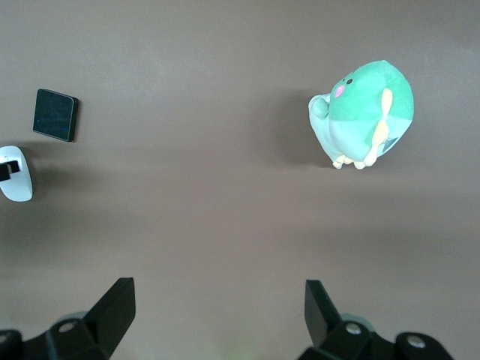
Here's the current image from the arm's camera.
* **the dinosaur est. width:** 10.7 cm.
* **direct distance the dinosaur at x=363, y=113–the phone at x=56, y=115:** 53.3 cm.
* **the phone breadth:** 7.9 cm.
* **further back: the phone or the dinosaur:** The phone.
